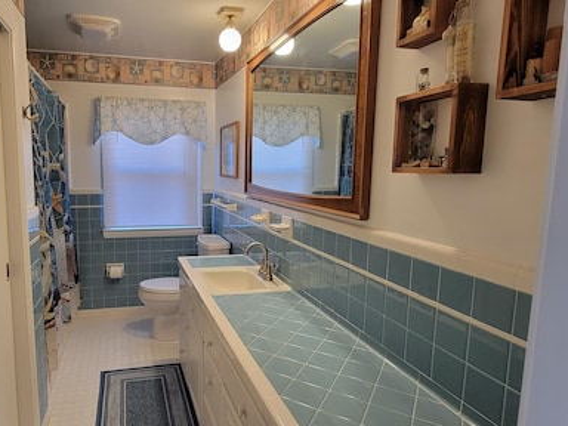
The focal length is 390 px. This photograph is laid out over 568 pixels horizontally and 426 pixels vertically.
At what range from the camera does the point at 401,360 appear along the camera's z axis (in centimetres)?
132

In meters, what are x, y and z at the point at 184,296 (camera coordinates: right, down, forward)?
(-0.65, 0.53, 2.39)

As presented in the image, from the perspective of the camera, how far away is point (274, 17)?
2249mm

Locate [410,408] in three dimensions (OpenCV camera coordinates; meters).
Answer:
(0.33, 0.53, 1.12)

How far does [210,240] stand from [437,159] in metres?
2.42

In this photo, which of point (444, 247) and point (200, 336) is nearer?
point (444, 247)

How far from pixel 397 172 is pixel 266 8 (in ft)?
5.14

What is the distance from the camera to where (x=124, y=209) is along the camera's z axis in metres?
3.40

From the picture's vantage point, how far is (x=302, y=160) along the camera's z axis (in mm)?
2003

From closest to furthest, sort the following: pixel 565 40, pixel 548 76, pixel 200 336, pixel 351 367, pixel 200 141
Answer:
pixel 565 40
pixel 548 76
pixel 351 367
pixel 200 336
pixel 200 141

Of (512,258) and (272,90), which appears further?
(272,90)

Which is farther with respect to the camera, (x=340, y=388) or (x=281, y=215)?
(x=281, y=215)

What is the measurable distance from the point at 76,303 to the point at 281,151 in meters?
2.38

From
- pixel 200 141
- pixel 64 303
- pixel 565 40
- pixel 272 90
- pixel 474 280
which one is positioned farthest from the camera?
pixel 200 141

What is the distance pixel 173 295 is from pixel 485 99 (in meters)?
2.39

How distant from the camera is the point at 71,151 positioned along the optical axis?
122 inches

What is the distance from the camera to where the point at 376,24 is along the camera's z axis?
1.45 metres

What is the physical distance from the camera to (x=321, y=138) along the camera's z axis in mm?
1822

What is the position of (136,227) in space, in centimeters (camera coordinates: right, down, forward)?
(-139, 13, 345)

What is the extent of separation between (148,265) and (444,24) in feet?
10.1

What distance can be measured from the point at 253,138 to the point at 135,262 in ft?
5.72

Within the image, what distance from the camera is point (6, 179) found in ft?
4.45

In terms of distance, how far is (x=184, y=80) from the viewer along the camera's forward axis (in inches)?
134
